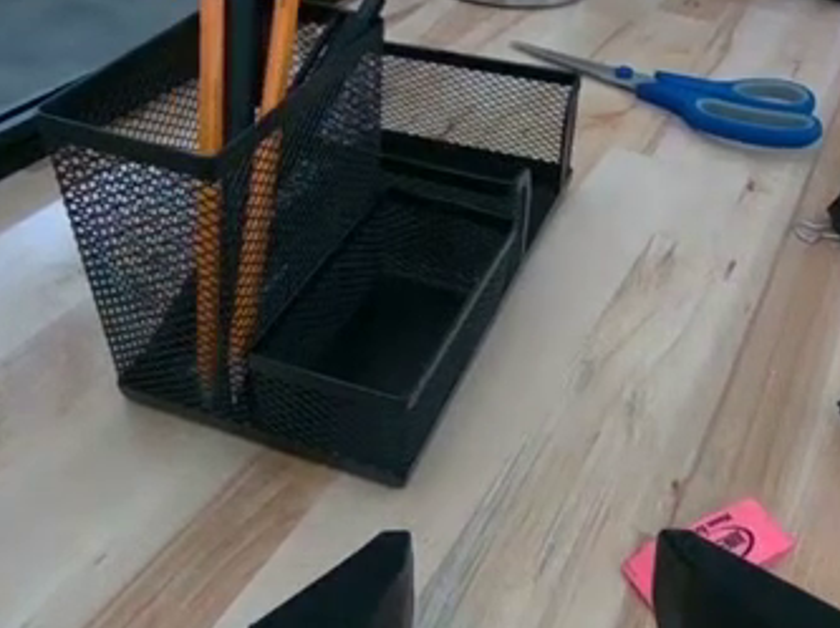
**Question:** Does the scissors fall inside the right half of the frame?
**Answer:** yes

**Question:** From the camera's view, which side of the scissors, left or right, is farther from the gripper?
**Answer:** right

